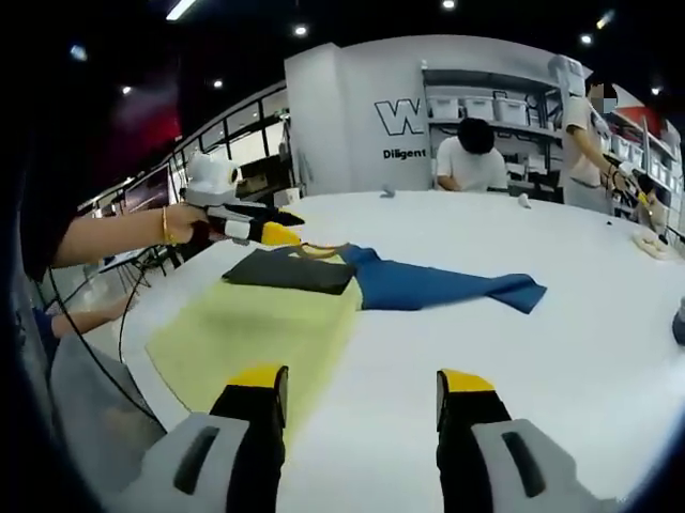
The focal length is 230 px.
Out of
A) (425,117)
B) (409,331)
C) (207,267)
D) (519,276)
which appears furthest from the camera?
(425,117)

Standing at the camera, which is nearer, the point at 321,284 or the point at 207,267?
the point at 321,284

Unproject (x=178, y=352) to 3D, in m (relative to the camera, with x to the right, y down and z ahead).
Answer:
(-0.285, 0.135, 0.266)

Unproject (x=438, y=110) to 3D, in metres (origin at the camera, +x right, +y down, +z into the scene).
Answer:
(0.772, -1.469, 1.621)

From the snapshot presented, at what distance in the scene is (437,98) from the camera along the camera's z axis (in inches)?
61.44

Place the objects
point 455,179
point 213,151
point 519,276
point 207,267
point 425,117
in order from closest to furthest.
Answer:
point 519,276 → point 207,267 → point 455,179 → point 425,117 → point 213,151

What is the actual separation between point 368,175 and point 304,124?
1066 mm

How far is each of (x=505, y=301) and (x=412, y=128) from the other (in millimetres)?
2617

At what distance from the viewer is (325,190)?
2740 millimetres

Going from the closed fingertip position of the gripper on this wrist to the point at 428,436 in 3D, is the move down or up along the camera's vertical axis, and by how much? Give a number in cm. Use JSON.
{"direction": "down", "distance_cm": 9.3}

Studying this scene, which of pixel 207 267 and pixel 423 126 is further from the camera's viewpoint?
pixel 423 126

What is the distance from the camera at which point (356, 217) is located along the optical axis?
0.75 meters

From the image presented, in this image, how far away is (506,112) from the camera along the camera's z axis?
4.347 feet

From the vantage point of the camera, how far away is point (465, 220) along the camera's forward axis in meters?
0.61

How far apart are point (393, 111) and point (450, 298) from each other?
106.36 inches

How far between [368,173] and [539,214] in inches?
91.88

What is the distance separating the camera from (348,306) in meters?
0.33

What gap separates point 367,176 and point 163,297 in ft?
8.75

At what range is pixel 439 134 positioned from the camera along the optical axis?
83.51 inches

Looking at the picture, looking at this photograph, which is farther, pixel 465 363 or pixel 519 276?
pixel 519 276

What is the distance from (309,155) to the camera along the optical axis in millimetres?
2547

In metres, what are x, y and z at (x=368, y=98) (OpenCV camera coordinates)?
(0.168, -2.064, 2.181)

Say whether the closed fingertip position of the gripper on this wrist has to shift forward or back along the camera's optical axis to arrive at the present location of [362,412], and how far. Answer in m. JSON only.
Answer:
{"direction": "forward", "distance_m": 0.059}

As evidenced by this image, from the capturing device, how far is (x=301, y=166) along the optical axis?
8.266 ft

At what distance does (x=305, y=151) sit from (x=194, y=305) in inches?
104.87

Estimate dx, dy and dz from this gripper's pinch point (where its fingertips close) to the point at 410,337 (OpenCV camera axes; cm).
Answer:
(5.8, 2.9, 13.9)

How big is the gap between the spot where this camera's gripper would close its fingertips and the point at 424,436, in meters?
0.11
